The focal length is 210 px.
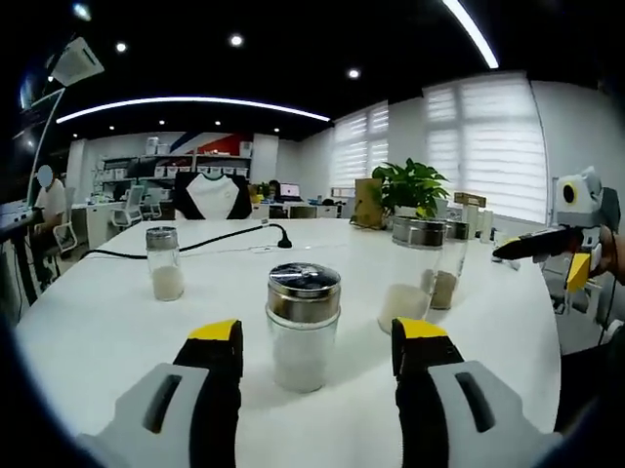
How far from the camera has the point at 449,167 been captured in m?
2.053

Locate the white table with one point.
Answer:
[98, 322]

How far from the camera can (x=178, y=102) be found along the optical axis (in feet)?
9.768

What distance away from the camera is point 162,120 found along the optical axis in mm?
3221

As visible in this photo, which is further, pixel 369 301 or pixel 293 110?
pixel 293 110

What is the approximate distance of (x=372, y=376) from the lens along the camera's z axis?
130 mm

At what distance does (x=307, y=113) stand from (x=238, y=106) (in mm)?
1696

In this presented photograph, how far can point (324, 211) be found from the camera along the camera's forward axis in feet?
10.892

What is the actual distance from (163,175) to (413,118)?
202.81 inches

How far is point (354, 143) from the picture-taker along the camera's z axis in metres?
3.611

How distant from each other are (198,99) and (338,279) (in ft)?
12.895

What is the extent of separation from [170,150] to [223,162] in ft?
5.010

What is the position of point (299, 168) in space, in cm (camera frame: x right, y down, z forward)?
(-57.0, -177.5, 554.5)

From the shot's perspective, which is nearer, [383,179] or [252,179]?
[383,179]

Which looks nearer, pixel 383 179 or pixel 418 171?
pixel 418 171

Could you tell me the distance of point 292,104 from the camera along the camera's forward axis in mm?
3729

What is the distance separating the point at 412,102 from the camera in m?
2.362

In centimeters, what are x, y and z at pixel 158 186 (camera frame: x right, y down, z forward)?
(-375.1, -104.5, 361.3)
